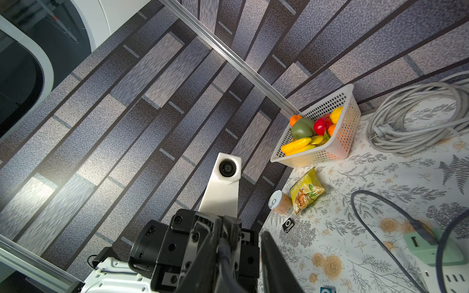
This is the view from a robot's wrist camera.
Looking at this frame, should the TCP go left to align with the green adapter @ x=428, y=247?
No.
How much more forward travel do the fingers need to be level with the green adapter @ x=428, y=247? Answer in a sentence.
Counting only the direction the gripper points, the green adapter @ x=428, y=247 is ahead of the jaw tips by 0.075 meters.
